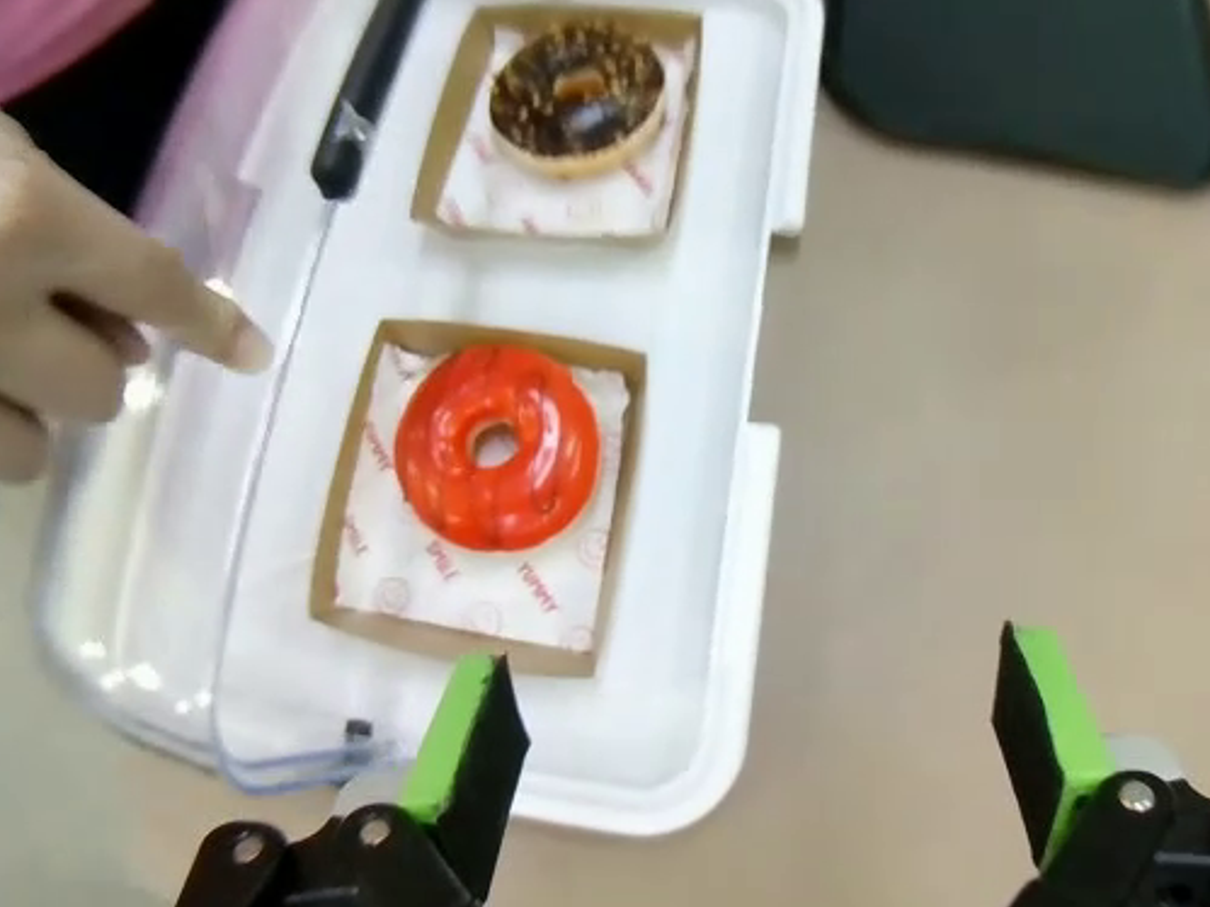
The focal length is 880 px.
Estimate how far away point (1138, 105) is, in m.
0.463
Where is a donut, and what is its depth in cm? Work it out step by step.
Location: (508, 505)
Edge pixels: (497, 345), (497, 549)
Apparent span = 549 - 345 = 204 px
Physical span ≈ 9.0 cm
Depth = focal length · physical span / apparent span = 880 · 9.0 / 204 = 38.8 cm
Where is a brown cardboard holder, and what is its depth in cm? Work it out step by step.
Location: (423, 335)
Edge pixels: (451, 658), (509, 331)
Apparent span = √((509 - 451)² + (658 - 331)²) = 332 px
Physical span ≈ 14.9 cm
Depth = focal length · physical span / apparent span = 880 · 14.9 / 332 = 39.5 cm
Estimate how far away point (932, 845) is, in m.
0.346
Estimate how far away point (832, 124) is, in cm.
46.0
